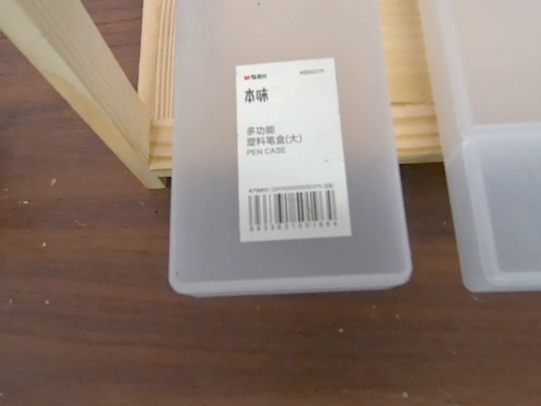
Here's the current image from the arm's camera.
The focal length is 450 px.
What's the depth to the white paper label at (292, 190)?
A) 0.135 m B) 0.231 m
A
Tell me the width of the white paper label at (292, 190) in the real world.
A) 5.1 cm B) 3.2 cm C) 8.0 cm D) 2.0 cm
B
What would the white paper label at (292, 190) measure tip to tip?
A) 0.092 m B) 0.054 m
B
